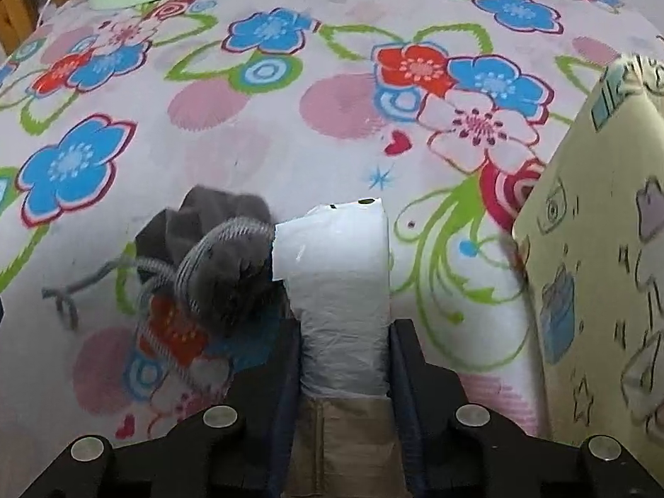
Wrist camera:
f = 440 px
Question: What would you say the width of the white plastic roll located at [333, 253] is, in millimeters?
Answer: approx. 27mm

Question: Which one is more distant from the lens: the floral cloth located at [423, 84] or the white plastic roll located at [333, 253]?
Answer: the floral cloth

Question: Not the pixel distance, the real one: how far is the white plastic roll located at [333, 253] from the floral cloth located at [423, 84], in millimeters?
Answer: approx. 171mm

